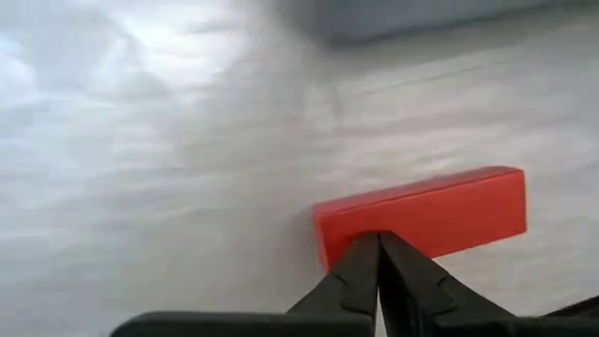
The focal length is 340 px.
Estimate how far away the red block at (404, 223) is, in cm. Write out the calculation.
Actual span ≈ 7.3 cm
Edges: (318, 243), (525, 197)
Apparent span = √((525 − 318)² + (243 − 197)²) = 212 px
Distance = focal length × actual span ÷ apparent span = 340 × 7.3 ÷ 212 = 11.7 cm
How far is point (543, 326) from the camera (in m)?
0.034
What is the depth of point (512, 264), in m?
0.141
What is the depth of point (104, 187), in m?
0.100
